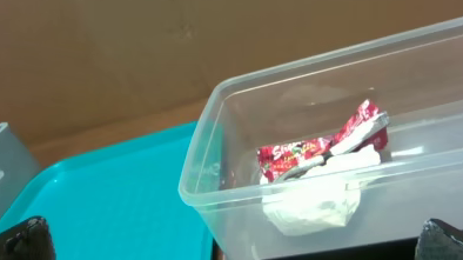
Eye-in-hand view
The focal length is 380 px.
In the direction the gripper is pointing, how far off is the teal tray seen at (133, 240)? About 222 millimetres
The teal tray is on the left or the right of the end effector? Left
